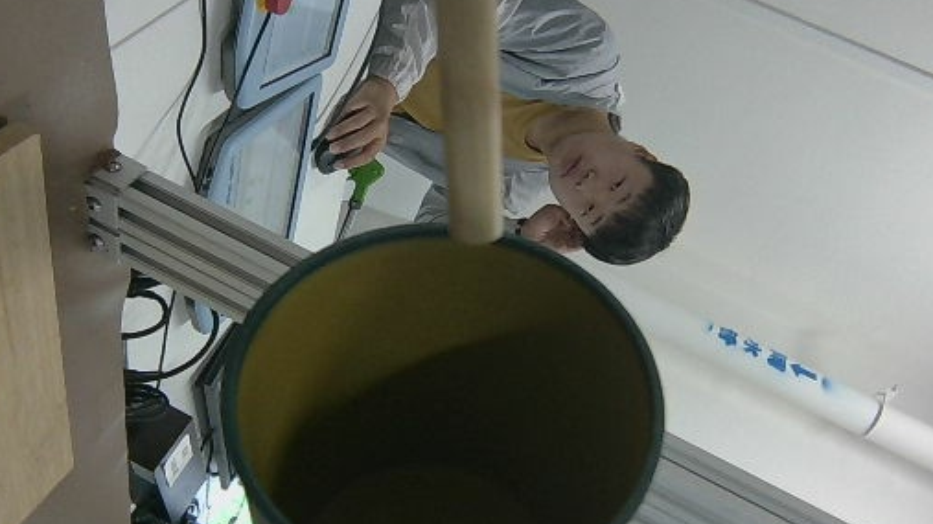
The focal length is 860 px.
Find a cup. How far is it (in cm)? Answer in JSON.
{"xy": [446, 412], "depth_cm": 20.9}
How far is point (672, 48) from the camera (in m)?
2.346
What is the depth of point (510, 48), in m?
1.481
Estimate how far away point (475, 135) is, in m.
0.138
